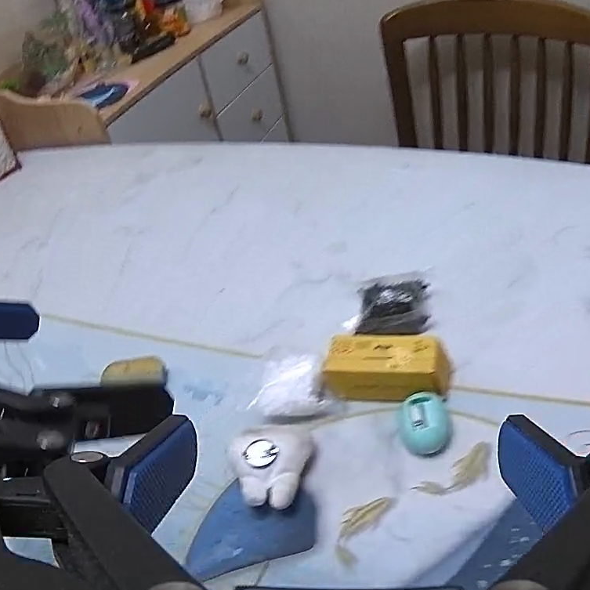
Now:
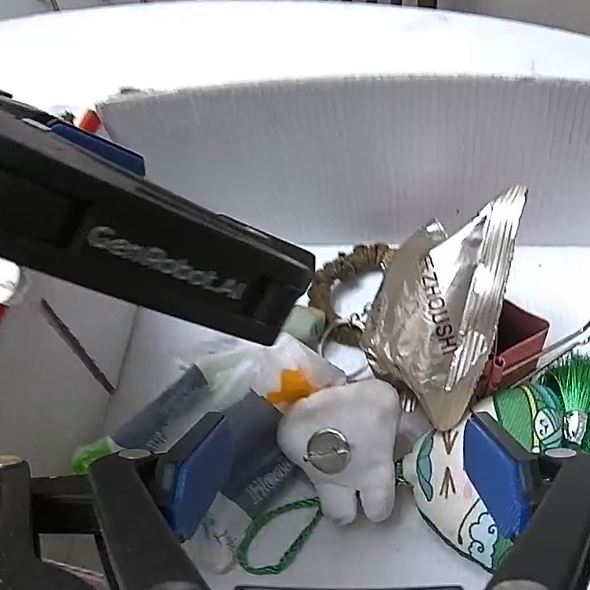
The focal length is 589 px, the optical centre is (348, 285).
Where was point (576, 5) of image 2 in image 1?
out of view
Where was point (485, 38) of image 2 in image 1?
out of view
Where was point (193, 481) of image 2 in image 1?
on the gripper
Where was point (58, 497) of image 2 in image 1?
on the gripper
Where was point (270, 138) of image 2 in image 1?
out of view
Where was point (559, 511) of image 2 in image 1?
on the gripper
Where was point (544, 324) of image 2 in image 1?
out of view
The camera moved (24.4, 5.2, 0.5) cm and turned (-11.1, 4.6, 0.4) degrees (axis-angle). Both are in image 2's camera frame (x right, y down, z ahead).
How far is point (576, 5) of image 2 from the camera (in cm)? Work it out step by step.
In image 1: out of view, so can't triangulate
Estimated depth ≈ 106.0 cm
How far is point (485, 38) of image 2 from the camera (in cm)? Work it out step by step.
In image 1: out of view, so can't triangulate
Estimated depth ≈ 46.2 cm
